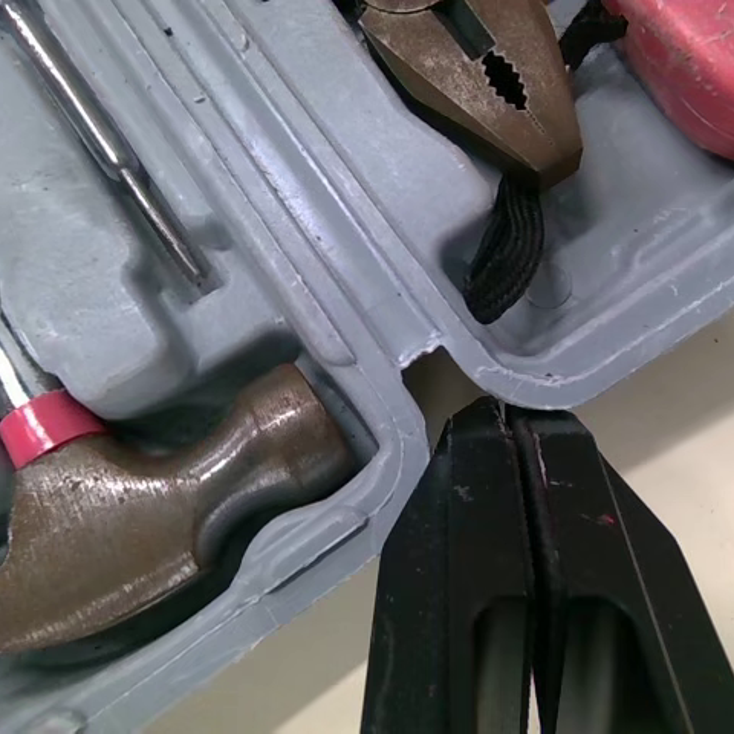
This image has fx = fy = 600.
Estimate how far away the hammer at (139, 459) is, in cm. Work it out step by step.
True span ~ 5.2 cm
Edges: (12, 459), (352, 459)
Span in the image = 352 - 12 = 340 px
Depth = focal length * true span / span in the image = 600 * 5.2 / 340 = 9.2 cm
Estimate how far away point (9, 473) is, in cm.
9.3
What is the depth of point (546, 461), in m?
0.073
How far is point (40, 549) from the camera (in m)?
0.087
